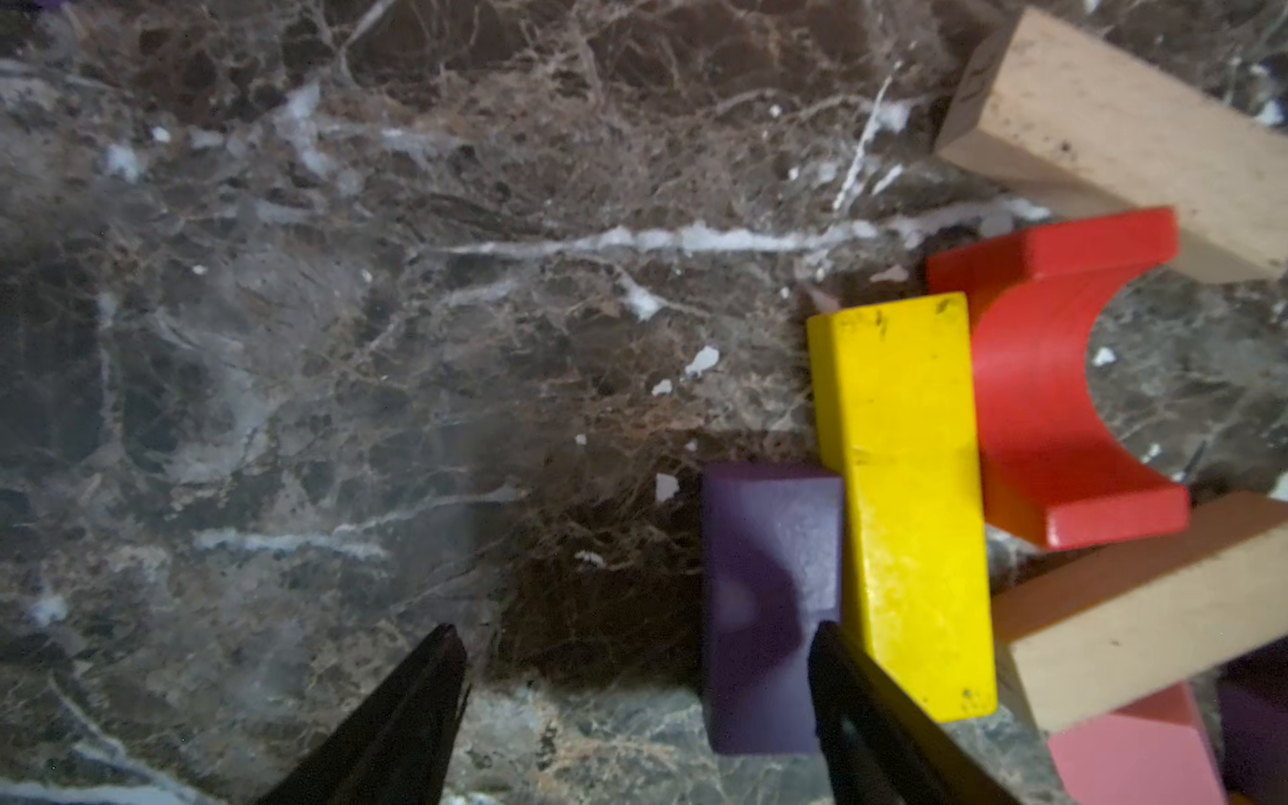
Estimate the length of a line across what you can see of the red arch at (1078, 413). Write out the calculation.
True span ≈ 5.6 cm
Opposite edges: (1048, 226), (1099, 543)
Apparent span = √((1099 - 1048)² + (543 - 226)²) = 321 px
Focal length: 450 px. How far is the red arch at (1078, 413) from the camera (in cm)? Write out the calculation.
Distance = focal length × true span / apparent span = 450 × 5.6 / 321 = 7.9 cm
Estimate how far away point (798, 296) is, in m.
0.109
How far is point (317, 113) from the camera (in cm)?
10.4
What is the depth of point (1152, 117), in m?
0.093
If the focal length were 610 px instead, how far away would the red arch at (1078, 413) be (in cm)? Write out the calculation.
Distance = focal length × true span / apparent span = 610 × 5.6 / 321 = 10.6 cm
